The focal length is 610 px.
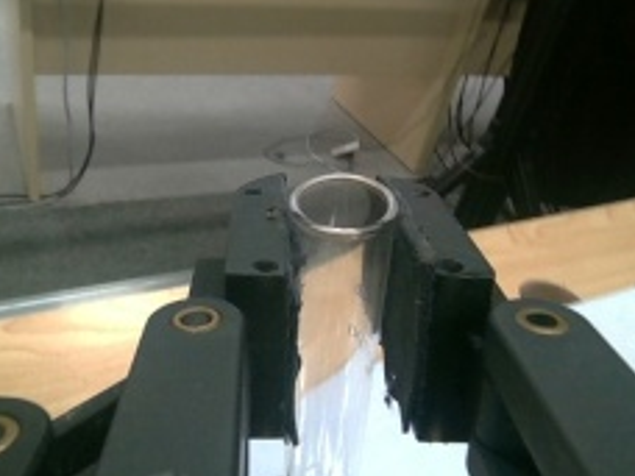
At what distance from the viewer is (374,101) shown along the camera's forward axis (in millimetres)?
2089

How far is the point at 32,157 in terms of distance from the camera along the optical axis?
1413mm

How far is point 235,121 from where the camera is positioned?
203.3 cm

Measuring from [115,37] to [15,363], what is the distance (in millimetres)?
1179

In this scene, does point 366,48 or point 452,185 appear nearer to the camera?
point 452,185

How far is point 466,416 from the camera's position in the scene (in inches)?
3.39

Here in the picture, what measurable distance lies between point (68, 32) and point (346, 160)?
951 mm

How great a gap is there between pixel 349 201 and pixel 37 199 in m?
1.518

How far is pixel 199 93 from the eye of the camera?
7.093 ft

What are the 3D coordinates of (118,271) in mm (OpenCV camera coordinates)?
(-443, 74, 1316)

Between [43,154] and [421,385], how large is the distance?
5.529 ft

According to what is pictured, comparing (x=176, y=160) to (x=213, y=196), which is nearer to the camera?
(x=213, y=196)

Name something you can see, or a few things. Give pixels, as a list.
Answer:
- clear tube (341, 304)

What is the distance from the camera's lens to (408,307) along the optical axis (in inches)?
3.42

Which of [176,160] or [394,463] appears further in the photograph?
[176,160]

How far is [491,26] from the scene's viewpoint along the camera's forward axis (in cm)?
172.1

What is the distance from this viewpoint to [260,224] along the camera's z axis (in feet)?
0.304

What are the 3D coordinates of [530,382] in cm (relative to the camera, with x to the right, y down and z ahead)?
(2.2, 1.5, 6.4)
